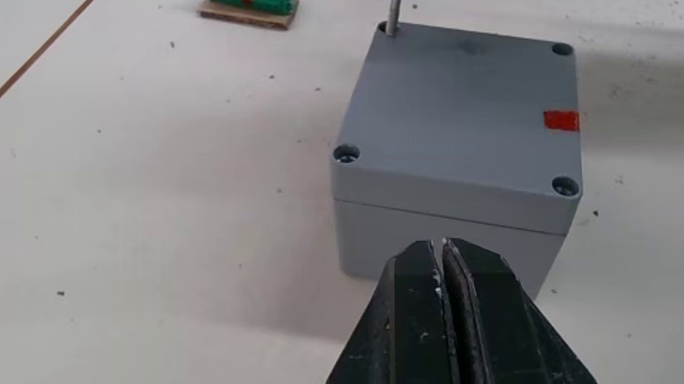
> To grasp the lid, what opening width is needed (meters)?
0.066 m
> How far is the lid located from the screw (meters)?
0.042 m
> Distance of the lid from the lens (meters)?
0.169 m
> What depth does the camera see the screw at (meters)?
0.182 m
